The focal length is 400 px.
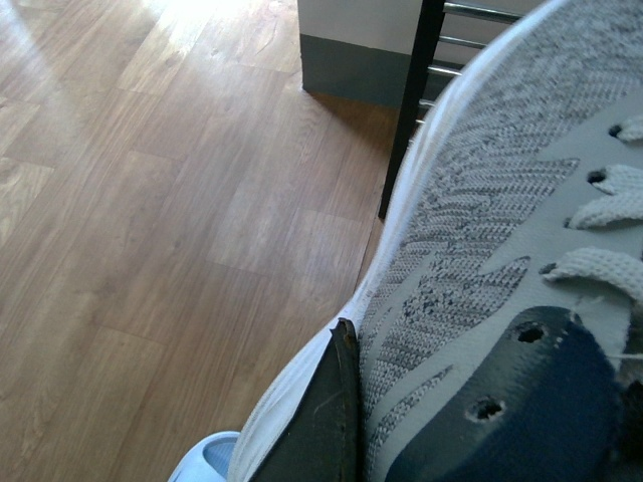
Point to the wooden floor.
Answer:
(152,252)

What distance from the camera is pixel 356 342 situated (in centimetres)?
8.9

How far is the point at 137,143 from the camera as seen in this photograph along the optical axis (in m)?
0.869

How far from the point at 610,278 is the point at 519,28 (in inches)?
3.87

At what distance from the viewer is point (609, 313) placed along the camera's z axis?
6.5cm

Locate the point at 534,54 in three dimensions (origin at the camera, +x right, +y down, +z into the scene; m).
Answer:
(0.062, -0.056, 0.116)

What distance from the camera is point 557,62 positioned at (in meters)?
0.109

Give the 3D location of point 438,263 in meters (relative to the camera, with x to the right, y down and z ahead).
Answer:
(0.027, 0.004, 0.091)

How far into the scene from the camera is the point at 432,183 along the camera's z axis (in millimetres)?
116

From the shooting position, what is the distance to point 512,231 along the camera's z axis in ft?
0.276

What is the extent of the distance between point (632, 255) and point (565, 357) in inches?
0.92

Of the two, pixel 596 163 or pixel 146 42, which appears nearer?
pixel 596 163

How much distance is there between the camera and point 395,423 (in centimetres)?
6.8

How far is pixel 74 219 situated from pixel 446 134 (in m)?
0.852

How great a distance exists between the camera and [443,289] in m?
0.085

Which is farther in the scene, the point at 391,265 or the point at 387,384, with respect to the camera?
the point at 391,265

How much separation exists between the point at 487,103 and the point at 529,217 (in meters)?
0.049

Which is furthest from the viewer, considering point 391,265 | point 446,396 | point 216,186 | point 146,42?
point 146,42
